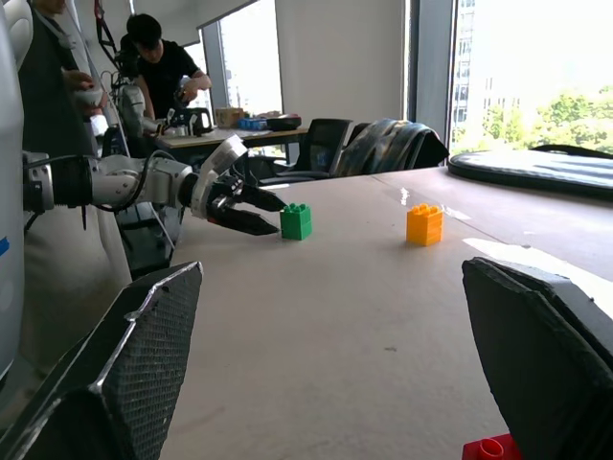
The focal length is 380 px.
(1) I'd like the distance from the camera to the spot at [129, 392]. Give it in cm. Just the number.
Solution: 6.2
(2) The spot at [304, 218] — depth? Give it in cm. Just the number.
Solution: 48.0
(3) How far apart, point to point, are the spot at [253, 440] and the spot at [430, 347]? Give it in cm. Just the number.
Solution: 13.8
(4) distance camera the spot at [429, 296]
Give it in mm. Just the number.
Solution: 335
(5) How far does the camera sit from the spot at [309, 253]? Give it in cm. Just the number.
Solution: 44.0
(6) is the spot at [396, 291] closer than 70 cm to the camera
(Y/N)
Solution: Y.
